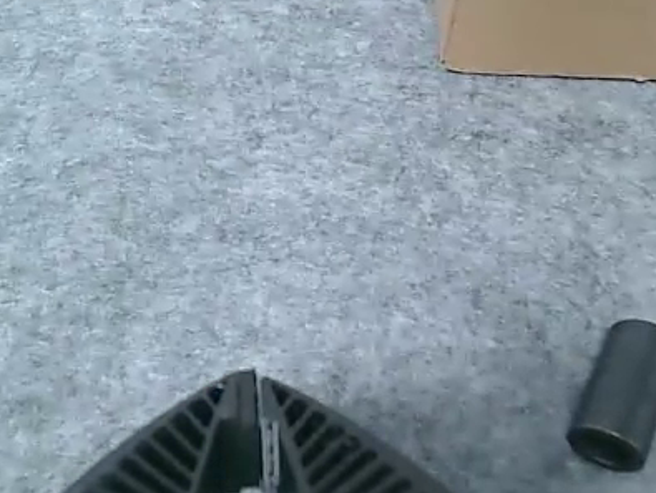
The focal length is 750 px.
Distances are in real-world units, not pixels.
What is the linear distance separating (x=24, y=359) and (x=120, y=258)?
0.124 ft

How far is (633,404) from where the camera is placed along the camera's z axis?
6.90 inches

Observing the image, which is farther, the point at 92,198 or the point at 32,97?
the point at 32,97

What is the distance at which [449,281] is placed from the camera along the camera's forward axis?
8.32 inches

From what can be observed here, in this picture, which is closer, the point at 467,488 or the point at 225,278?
the point at 467,488

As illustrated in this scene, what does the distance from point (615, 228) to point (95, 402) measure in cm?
15.5

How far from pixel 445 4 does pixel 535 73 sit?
0.039 meters

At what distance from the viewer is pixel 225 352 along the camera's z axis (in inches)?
7.70

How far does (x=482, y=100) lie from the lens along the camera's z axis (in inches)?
9.95

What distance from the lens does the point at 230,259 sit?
8.37 inches

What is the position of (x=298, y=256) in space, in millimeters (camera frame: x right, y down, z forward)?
(-9, 3, 214)

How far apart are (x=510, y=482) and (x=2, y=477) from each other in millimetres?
121

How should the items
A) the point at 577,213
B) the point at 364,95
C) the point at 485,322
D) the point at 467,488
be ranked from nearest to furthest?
the point at 467,488, the point at 485,322, the point at 577,213, the point at 364,95

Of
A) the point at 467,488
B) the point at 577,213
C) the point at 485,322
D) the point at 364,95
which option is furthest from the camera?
the point at 364,95

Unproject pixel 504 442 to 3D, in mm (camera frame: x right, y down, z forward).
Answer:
(43, 48, 185)

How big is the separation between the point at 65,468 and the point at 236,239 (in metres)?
0.077

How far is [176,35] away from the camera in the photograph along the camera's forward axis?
0.265 meters

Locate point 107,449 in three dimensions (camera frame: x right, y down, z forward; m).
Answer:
(-0.054, 0.049, 0.179)

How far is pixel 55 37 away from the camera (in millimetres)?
263

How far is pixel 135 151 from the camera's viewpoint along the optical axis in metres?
0.234

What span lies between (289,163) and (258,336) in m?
0.061

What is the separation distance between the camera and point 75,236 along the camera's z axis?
215 mm

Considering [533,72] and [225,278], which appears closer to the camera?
[225,278]
